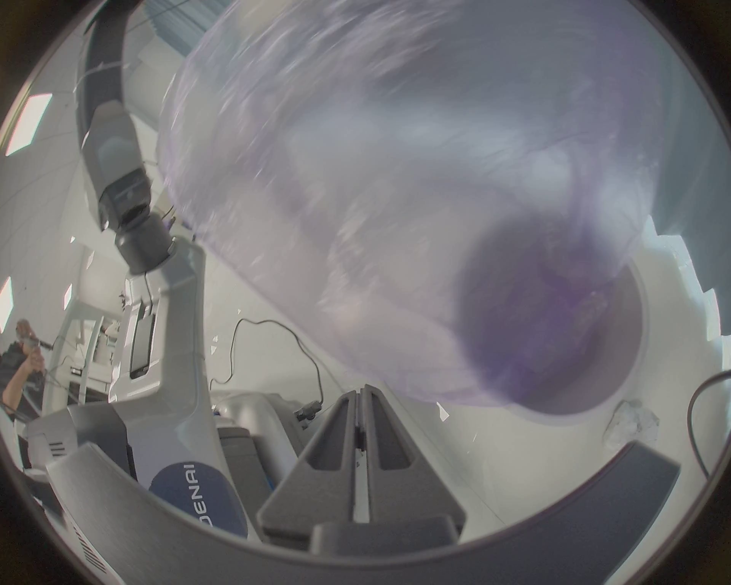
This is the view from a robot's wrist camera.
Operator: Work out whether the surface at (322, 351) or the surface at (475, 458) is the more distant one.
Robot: surface at (322, 351)
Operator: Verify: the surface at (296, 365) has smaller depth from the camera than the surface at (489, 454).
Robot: No
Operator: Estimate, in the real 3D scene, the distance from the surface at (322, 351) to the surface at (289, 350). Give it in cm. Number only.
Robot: 13.5
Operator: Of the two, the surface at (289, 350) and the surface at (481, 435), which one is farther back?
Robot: surface at (289, 350)
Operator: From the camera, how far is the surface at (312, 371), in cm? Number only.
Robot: 51.8
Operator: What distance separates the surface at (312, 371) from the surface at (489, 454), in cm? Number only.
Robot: 46.5
